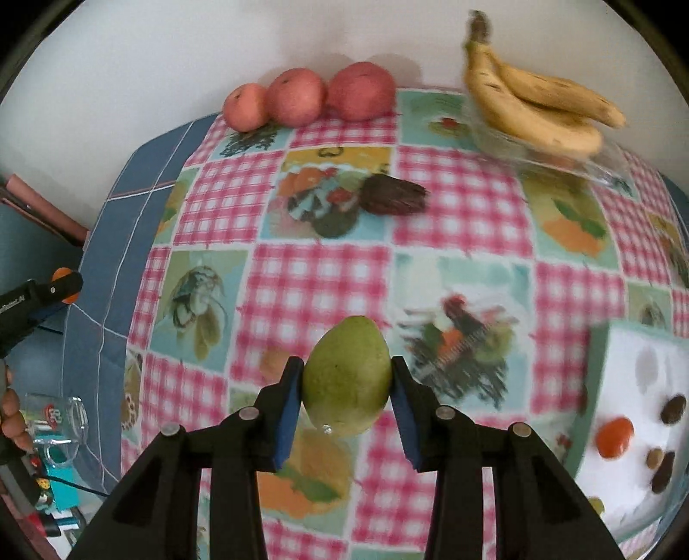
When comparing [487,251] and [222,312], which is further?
[222,312]

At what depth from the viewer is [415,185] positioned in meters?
0.196

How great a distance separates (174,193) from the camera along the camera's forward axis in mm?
288

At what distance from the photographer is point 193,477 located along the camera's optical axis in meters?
0.058

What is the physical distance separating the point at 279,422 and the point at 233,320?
0.541ft

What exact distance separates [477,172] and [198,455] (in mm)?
284

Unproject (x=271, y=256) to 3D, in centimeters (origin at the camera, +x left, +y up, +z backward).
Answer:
(6.3, 3.5, -22.8)

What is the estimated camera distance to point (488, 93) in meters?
0.144

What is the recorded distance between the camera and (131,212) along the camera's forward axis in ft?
1.035

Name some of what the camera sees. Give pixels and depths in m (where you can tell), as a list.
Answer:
- white board (637,409)
- small brown fruit (274,362): 0.202 m
- green pear-shaped fruit (347,377): 0.097 m
- glass cup (56,427)
- dark brown fruit (394,196): 0.188 m

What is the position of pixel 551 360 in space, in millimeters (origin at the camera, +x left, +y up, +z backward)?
(-166, -51, -158)

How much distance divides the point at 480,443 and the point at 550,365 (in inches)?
5.96

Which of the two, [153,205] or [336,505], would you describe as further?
[153,205]

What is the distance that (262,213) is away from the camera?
24.1 centimetres

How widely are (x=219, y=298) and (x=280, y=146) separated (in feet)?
0.614

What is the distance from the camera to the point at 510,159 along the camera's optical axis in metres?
0.178

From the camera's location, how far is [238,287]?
0.746 ft

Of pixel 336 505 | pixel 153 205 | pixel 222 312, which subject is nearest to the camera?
pixel 336 505
